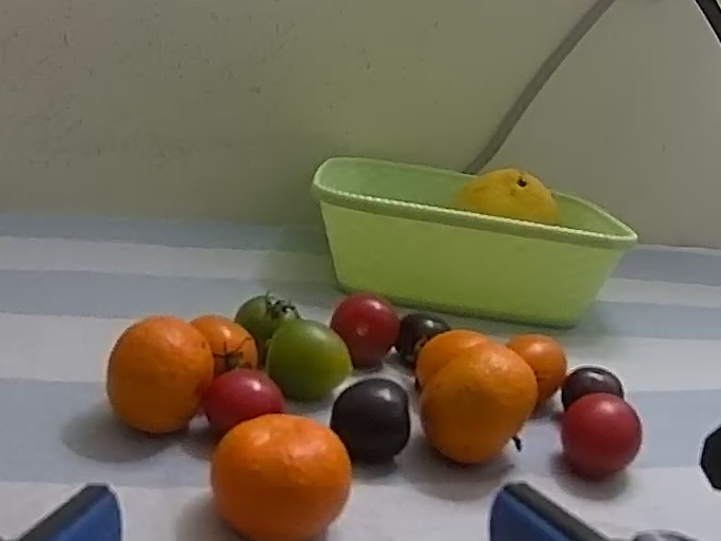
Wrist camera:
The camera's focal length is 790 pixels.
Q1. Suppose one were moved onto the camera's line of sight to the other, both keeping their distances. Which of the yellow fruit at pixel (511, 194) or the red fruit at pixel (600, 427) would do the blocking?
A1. The red fruit

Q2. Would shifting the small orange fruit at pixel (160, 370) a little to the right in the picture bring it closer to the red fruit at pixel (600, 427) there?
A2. Yes

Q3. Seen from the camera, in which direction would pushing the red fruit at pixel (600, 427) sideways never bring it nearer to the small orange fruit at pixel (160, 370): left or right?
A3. Right

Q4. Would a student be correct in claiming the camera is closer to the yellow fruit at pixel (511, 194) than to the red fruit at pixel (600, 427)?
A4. No

